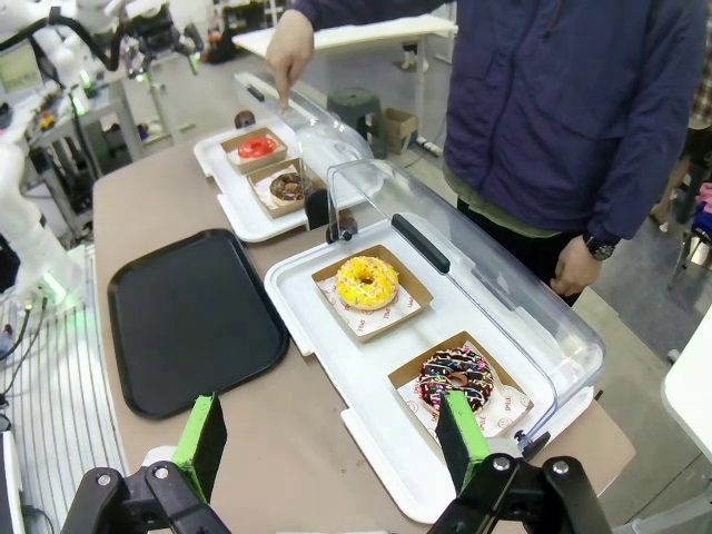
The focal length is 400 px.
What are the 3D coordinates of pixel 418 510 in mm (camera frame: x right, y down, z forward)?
(67, 253, 380)

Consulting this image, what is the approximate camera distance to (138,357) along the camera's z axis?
1.822ft

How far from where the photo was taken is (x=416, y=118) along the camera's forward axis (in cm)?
264.4

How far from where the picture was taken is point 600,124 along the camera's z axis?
1.573 ft

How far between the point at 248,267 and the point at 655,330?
70.82 inches

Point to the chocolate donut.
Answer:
(292,185)

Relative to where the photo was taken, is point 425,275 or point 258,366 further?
point 425,275

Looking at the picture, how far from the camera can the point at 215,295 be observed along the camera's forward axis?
2.080 feet

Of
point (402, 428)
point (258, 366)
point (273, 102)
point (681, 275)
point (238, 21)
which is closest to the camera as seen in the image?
point (402, 428)

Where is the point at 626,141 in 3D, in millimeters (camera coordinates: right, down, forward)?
(384, -190, 458)

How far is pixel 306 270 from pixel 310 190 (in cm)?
15.5

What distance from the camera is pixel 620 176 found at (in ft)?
1.53

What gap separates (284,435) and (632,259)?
2108mm

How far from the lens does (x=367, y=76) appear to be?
2628 mm

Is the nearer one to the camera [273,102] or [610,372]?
[273,102]

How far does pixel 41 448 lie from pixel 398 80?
9.518 ft

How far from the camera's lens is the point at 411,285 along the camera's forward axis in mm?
597

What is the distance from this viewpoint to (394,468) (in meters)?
0.42
